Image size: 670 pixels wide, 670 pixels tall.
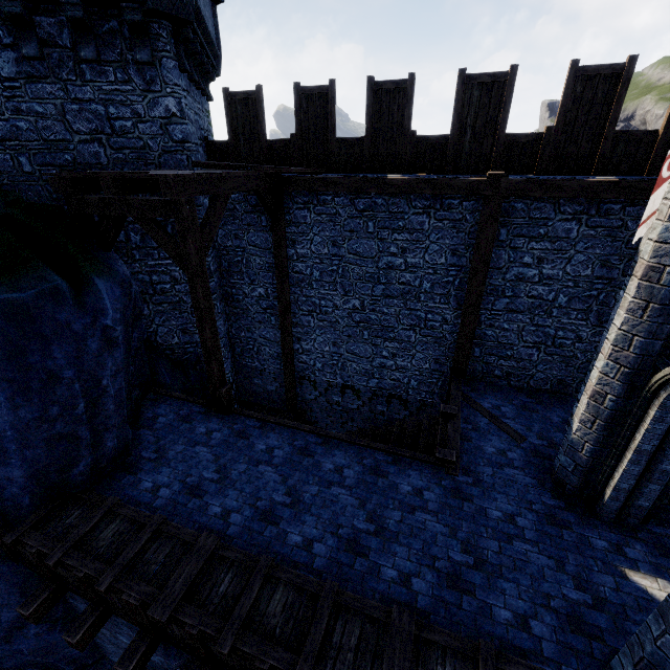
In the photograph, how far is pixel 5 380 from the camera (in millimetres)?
5441

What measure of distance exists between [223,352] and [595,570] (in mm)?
9377

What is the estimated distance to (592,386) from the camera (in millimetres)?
5234

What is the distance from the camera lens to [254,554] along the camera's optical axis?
5.07 metres

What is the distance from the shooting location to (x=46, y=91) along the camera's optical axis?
22.3 ft

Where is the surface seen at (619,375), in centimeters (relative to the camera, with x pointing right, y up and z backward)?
(411, -58, -484)

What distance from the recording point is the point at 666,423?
14.8 feet

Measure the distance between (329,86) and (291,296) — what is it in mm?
5341

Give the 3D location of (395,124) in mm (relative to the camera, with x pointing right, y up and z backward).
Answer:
(1443, 5057, -8031)

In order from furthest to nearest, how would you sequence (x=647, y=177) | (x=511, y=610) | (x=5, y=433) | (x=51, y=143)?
(x=51, y=143) → (x=647, y=177) → (x=5, y=433) → (x=511, y=610)

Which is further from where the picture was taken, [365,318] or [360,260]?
[365,318]

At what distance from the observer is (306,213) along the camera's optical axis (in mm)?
8688

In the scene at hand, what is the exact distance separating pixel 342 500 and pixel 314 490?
0.55 metres

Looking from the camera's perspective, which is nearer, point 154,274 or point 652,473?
point 652,473

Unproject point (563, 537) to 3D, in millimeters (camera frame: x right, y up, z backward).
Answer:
(3609, -3196, -5285)

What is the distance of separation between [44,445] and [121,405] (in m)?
1.25

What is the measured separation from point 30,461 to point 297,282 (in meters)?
6.77

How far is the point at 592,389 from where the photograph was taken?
5223 mm

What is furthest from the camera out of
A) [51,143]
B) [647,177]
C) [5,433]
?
[51,143]

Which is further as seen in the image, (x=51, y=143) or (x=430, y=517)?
(x=51, y=143)

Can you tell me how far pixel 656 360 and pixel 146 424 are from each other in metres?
9.38

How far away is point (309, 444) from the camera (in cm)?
704

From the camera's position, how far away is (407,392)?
1004 centimetres
